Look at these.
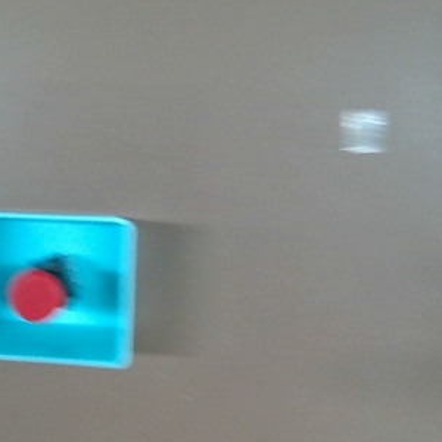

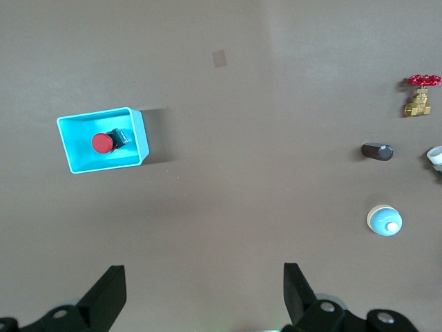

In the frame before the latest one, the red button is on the left.
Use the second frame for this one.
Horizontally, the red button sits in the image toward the left.
